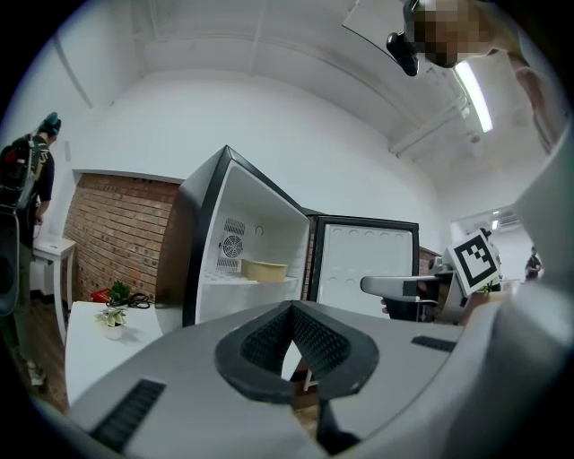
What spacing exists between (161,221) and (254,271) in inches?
37.33

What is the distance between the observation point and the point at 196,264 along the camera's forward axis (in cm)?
18.8

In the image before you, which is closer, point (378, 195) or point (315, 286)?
point (315, 286)

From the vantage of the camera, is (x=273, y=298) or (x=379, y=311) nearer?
(x=379, y=311)

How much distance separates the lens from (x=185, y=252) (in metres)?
0.201

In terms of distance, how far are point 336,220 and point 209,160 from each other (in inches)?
17.65

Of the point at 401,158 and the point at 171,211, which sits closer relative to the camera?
the point at 171,211

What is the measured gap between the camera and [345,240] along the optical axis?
0.477 metres

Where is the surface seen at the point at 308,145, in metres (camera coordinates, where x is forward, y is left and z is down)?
(1.105, -0.189, -0.772)

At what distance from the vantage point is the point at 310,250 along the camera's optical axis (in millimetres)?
510

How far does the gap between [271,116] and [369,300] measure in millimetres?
1515

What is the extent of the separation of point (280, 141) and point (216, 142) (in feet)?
1.681

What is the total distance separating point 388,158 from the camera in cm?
153.3

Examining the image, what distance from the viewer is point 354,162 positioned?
1.261 metres

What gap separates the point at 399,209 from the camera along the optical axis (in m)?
1.415

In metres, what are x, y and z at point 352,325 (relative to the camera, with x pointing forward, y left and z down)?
(0.062, -0.035, 0.053)

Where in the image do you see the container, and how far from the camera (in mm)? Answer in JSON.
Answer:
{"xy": [264, 269], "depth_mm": 324}

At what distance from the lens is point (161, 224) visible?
2.504 feet
